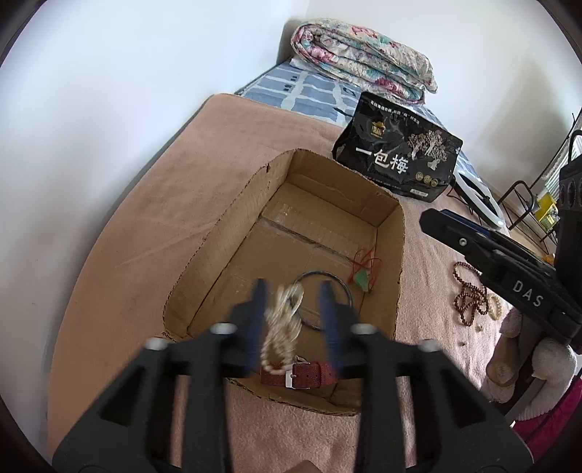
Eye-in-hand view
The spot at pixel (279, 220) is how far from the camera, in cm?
27.5

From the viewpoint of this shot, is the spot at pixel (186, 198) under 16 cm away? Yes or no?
No.

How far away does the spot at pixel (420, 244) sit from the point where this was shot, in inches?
12.9

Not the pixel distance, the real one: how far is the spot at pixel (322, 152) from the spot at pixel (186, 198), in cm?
26.2

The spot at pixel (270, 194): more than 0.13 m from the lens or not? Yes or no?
Yes.

